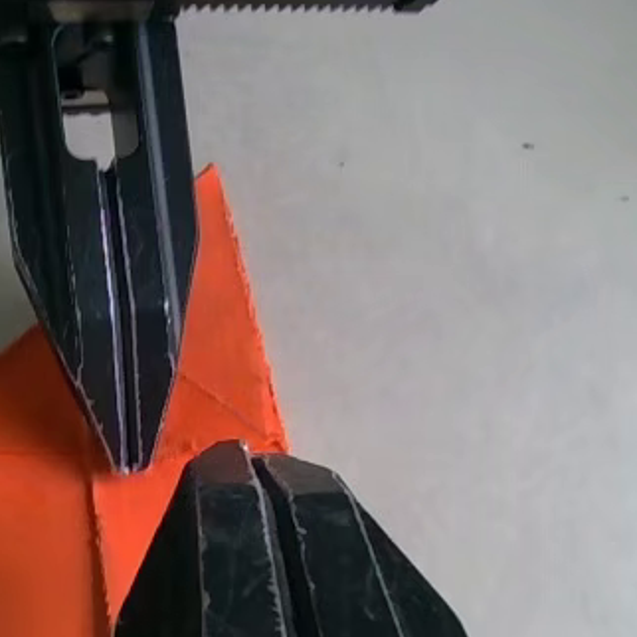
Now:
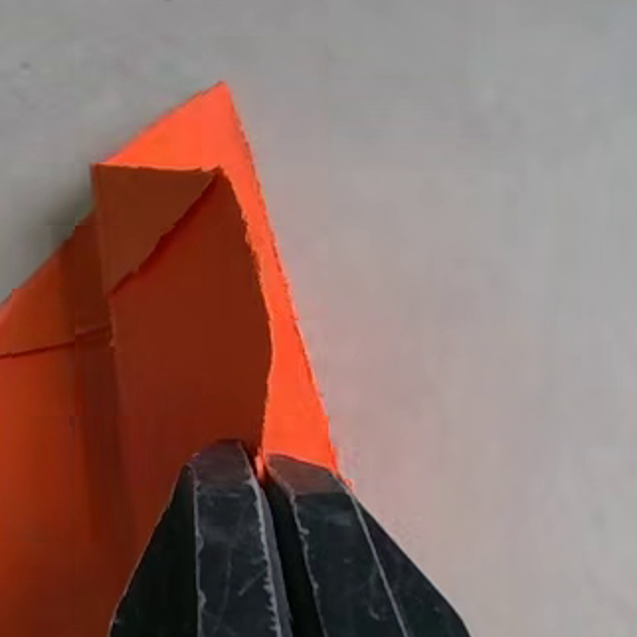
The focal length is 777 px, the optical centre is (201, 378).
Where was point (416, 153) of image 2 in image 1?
[384, 265]
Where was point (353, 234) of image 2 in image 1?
[320, 335]
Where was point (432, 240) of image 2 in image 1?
[394, 357]
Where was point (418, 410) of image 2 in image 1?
hidden
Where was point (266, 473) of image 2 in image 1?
on the gripper
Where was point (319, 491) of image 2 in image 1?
on the gripper
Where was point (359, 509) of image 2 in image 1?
on the gripper
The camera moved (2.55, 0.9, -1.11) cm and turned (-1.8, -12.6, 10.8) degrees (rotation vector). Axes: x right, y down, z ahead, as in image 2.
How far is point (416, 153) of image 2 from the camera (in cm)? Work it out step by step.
Match in image 1: (384, 265)
Lens distortion: small
Without the rotation = (384, 265) rotated by (1.8, 12.6, -10.8) degrees = (548, 178)
Parallax in x = 548 − 416 = 132 px
Pixels from centre = 548 − 201 = 347 px
Depth = (focal length × move right − pixels from centre × move ahead) / parallax = (777 × 2.55 − 347 × (-1.11)) / 132 = (1981.35 − (-385.17)) / 132 = 2366.52 / 132 = 17.9 cm
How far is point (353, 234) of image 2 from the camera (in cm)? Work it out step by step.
Match in image 1: (320, 335)
Lens distortion: small
Without the rotation = (320, 335) rotated by (1.8, 12.6, -10.8) degrees = (490, 268)
Parallax in x = 490 − 353 = 137 px
Pixels from centre = 490 − 201 = 289 px
Depth = (focal length × move right − pixels from centre × move ahead) / parallax = (777 × 2.55 − 289 × (-1.11)) / 137 = (1981.35 − (-320.79)) / 137 = 2302.14 / 137 = 16.8 cm
